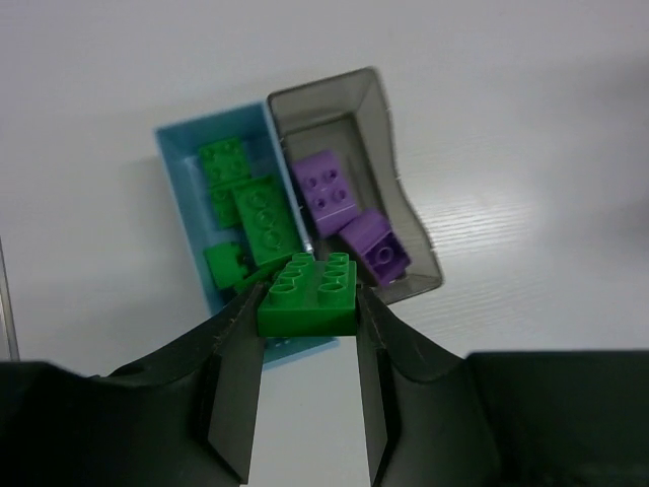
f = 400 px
Question: In a photo editor, should I drag the purple lego seen at (330, 200) left or right to bring it horizontally closer to the green lego seen at (224, 258)?
A) left B) right
Answer: A

Question: If some code reports x(the green lego seen at (224, 258)) > x(the purple lego seen at (330, 200)) for this photo, which way across the image, right or left, does its x-axis run?
A) right B) left
Answer: B

Question: In top-left-origin pixel coordinates, would checking whether the y of the lime-green lego seen at (309, 301) exceeds the y of the purple lego seen at (330, 200) return true?
A) no B) yes
Answer: B

Question: If they were matching objects, which would take up fewer pixels in this wrist-camera shot, the green lego seen at (224, 258) or the lime-green lego seen at (309, 301)?
A) the green lego B) the lime-green lego
Answer: A

